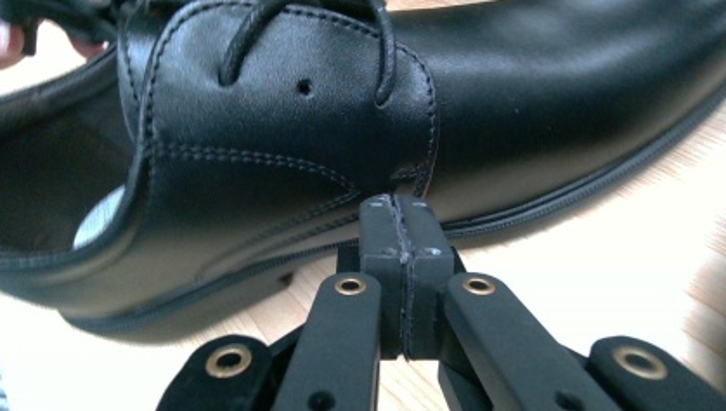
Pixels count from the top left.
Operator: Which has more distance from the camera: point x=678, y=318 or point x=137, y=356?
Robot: point x=137, y=356
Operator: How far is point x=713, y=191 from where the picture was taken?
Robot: 0.138 metres
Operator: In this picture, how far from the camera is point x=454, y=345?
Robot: 0.072 metres
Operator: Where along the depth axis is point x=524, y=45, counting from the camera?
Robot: 0.110 metres
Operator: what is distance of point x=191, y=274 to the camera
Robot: 0.125 metres
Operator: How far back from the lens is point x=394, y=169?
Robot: 0.104 metres
